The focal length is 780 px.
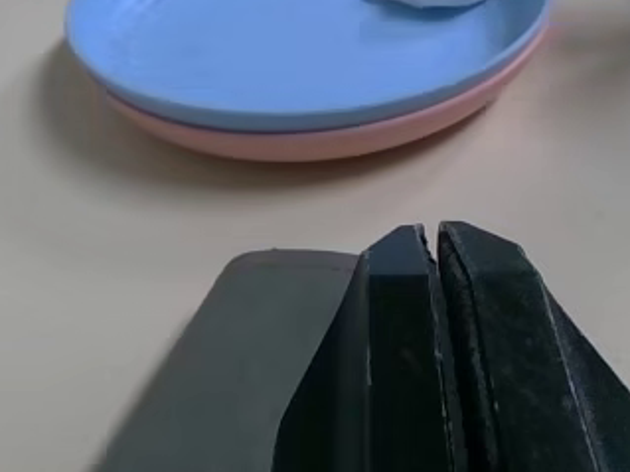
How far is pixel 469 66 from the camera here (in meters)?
0.30

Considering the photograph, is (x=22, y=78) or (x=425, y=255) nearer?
(x=425, y=255)

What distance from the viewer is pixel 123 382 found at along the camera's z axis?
0.714 feet

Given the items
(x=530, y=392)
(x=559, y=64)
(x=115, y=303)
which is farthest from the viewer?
(x=559, y=64)

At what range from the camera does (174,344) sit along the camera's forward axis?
22.5 centimetres

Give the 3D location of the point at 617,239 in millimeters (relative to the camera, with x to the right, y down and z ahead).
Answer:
(94, 1, 238)

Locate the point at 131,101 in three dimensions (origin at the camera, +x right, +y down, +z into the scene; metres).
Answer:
(-0.061, -0.045, 0.263)

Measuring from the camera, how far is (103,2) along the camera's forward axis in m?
0.34

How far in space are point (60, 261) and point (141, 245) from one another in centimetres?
2.6

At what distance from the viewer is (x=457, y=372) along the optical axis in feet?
0.23

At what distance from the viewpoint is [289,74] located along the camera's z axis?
31.1cm

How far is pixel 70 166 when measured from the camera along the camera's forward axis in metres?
0.29

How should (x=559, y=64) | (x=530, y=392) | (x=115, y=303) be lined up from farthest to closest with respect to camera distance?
(x=559, y=64) > (x=115, y=303) > (x=530, y=392)

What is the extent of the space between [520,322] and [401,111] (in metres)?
0.18

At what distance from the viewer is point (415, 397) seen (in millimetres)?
65

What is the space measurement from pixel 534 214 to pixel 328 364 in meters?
0.19

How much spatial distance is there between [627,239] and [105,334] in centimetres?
15.9

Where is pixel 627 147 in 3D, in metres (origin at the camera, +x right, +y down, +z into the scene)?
(0.110, -0.031, 0.268)

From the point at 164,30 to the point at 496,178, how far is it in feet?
0.54

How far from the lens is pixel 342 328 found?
0.244 feet

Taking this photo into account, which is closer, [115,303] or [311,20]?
[115,303]

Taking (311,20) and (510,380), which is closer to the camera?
(510,380)
